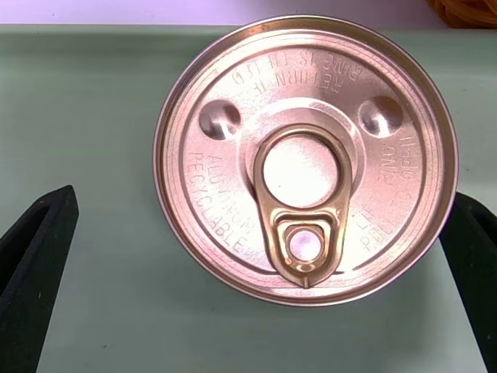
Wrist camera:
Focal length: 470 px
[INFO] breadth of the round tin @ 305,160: 0.068 m.
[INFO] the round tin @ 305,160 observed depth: 0.105 m.
